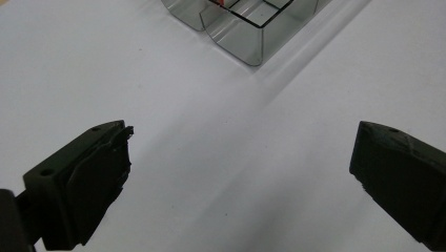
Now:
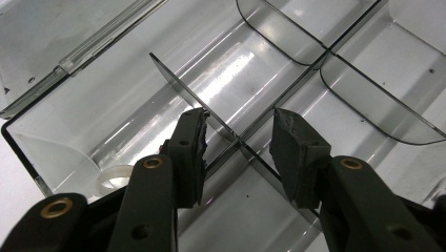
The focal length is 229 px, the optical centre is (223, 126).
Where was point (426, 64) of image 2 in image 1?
out of view
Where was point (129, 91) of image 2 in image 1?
out of view
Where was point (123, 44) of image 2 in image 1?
out of view
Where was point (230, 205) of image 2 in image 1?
[252, 20]
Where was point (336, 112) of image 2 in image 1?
out of view
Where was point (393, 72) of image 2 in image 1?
out of view
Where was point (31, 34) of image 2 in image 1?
out of view
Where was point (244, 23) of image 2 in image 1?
out of view
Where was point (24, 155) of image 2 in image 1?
out of view
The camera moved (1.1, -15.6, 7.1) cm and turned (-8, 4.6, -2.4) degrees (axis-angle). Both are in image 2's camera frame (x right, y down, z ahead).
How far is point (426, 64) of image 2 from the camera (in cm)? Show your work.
Match in image 1: out of view, so can't triangulate
Estimated depth ~ 12.6 cm
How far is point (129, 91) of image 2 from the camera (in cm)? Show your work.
Match in image 1: out of view, so can't triangulate
Estimated depth ~ 13.1 cm
